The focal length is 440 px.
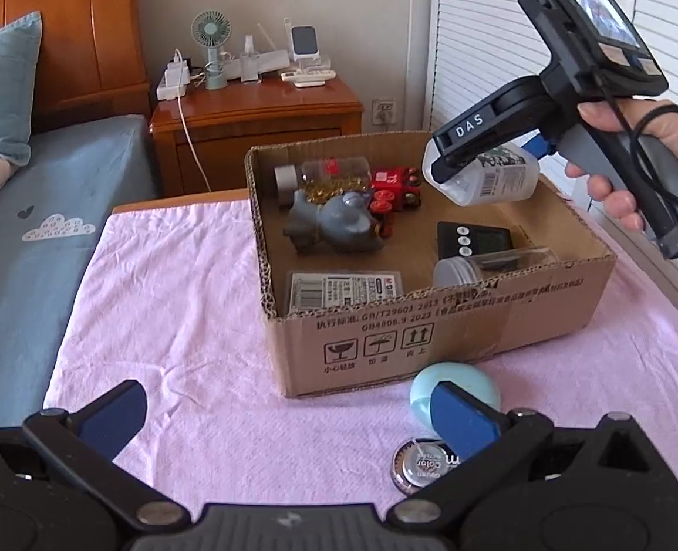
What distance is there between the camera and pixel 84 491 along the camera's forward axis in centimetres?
6.0

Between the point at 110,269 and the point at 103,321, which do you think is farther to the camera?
the point at 110,269

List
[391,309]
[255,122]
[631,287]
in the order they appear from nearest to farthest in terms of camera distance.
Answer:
[391,309]
[631,287]
[255,122]

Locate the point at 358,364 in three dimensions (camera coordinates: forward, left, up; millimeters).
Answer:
(262, -12, -53)

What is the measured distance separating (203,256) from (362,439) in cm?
22.3

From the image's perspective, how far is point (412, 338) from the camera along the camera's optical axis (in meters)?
0.258

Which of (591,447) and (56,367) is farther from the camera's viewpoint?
(56,367)

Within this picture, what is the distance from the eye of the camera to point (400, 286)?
0.321 meters

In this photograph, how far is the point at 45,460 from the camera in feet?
0.226

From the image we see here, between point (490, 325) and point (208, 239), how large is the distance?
268mm

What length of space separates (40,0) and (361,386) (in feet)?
3.786

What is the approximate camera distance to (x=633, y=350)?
11.99 inches

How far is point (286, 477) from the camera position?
23.1cm

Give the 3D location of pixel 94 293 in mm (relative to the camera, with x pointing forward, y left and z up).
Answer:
(340, 213, -16)

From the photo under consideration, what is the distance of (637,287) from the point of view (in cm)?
35.9

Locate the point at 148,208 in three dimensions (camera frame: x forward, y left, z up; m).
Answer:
(0.447, 0.209, 0.075)

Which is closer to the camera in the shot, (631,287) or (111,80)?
(631,287)

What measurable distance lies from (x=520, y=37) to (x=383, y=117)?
0.631 m

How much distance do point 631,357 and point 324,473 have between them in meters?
0.264

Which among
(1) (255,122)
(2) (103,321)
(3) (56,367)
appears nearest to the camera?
(3) (56,367)

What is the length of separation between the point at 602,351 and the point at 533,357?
6.9 cm

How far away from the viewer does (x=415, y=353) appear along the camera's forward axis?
0.884ft

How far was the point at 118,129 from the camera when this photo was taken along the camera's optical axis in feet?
2.798
